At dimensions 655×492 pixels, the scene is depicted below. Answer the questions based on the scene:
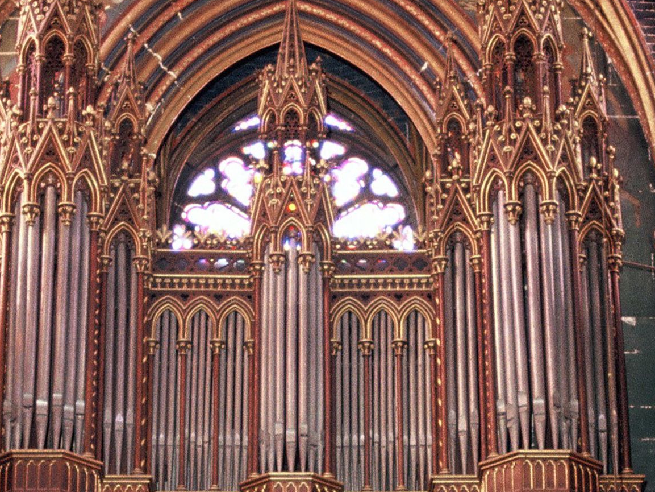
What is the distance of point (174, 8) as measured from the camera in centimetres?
2921

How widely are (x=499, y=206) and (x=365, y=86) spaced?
17.2 ft

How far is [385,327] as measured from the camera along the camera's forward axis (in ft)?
85.0

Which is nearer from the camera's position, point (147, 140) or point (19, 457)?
point (19, 457)

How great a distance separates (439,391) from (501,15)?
4408mm

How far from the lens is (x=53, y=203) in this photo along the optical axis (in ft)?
84.2

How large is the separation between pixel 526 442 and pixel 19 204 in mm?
5973

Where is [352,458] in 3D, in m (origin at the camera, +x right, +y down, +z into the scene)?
(0.26, 2.21, 25.24)

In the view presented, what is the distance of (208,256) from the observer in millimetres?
26281

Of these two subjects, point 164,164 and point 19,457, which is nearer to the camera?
point 19,457

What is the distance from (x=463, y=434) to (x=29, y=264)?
4.85 metres

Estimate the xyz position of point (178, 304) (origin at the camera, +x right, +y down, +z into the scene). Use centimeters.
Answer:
(-159, 63, 2594)

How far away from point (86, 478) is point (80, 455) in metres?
0.23

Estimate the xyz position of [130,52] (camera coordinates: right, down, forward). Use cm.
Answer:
(-225, -221, 2769)

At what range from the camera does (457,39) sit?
29.1 metres

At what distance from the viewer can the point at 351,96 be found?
30.6m

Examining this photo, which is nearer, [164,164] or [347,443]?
[347,443]

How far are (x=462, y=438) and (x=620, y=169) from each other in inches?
181

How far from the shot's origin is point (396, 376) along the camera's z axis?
25.6 m

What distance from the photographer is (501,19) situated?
88.0ft

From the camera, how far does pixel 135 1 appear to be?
29037 mm
